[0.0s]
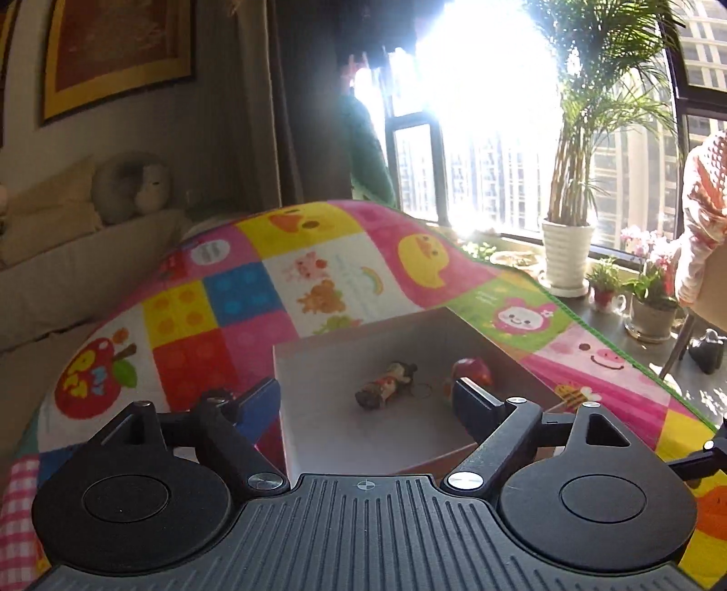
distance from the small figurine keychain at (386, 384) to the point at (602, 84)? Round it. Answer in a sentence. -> The vector from the small figurine keychain at (386, 384) to the point at (602, 84) has a length of 1.8 m.
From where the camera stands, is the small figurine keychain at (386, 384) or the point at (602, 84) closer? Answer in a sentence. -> In the comparison between the small figurine keychain at (386, 384) and the point at (602, 84), the closer to the camera is the small figurine keychain at (386, 384).
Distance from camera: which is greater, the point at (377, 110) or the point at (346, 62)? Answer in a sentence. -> Comparing the point at (377, 110) with the point at (346, 62), the object at greater depth is the point at (377, 110).
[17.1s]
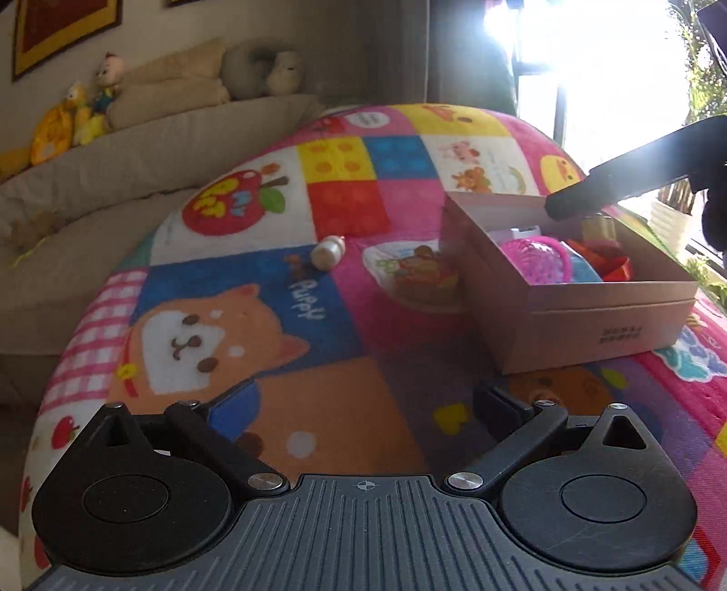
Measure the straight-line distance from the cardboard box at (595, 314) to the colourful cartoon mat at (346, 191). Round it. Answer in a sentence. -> The Euclidean distance from the cardboard box at (595, 314) to the colourful cartoon mat at (346, 191) measures 0.3 m.
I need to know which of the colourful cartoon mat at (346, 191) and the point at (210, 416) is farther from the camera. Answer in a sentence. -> Of the colourful cartoon mat at (346, 191) and the point at (210, 416), the camera is farther from the colourful cartoon mat at (346, 191).
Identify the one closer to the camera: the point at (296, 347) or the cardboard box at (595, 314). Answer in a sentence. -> In the depth comparison of the point at (296, 347) and the cardboard box at (595, 314), the closer one is the cardboard box at (595, 314).
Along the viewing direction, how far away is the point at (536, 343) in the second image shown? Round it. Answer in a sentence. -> The point at (536, 343) in the second image shown is at a depth of 0.2 m.
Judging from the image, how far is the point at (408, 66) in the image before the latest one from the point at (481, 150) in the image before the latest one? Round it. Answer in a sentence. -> Taking depth into account, the point at (408, 66) in the image before the latest one and the point at (481, 150) in the image before the latest one are 0.9 m apart.
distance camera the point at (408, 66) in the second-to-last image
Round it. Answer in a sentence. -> Seen from the camera, the point at (408, 66) in the second-to-last image lies at a depth of 2.2 m.
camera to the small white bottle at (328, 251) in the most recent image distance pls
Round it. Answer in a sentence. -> The photo places the small white bottle at (328, 251) in the most recent image at a depth of 0.3 m.
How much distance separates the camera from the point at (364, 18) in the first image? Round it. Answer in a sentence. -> The photo places the point at (364, 18) in the first image at a depth of 1.4 m.
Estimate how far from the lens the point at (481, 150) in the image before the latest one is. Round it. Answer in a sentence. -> Measured from the camera, the point at (481, 150) in the image before the latest one is 2.3 m away.
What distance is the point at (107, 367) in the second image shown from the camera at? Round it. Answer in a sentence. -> The point at (107, 367) in the second image shown is at a depth of 0.2 m.
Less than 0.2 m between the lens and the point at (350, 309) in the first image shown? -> No.
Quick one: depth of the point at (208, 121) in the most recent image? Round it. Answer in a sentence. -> The point at (208, 121) in the most recent image appears at a camera distance of 0.9 m.
